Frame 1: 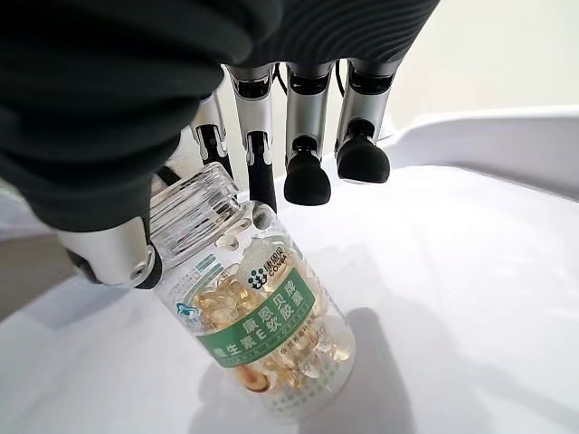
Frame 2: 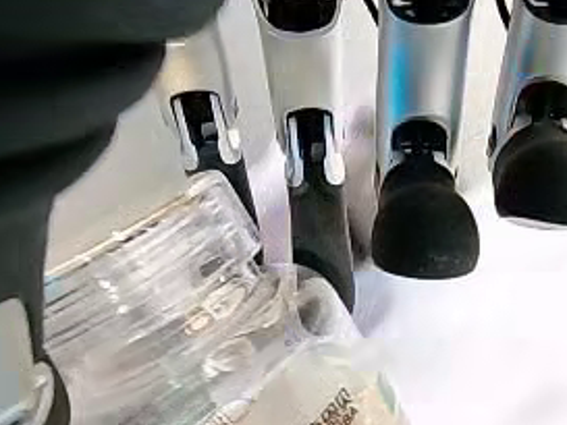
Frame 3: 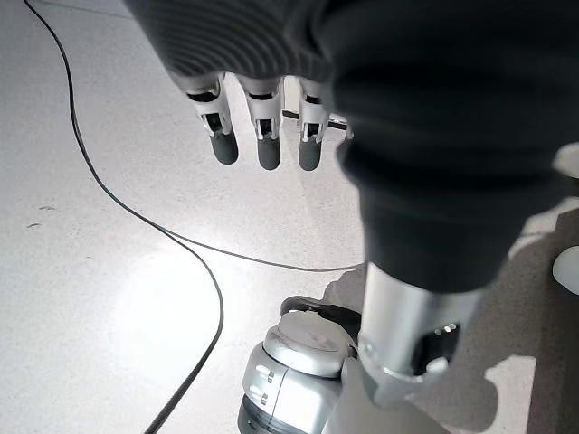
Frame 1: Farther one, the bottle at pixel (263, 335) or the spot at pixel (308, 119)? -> the spot at pixel (308, 119)
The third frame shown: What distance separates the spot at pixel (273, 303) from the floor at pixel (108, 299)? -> about 386 mm
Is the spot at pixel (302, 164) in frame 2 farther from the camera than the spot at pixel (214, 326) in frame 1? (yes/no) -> yes
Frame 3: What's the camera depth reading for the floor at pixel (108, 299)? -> about 657 mm
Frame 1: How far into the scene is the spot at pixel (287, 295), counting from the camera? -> about 85 mm
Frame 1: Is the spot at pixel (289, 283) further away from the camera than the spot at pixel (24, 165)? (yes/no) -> yes
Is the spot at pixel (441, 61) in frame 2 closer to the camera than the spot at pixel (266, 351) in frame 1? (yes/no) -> no
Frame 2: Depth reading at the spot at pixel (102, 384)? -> about 82 mm
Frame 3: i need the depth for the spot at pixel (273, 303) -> about 620 mm
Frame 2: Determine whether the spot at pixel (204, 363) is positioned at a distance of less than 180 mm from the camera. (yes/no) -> yes
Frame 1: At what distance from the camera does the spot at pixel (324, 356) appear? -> about 94 mm
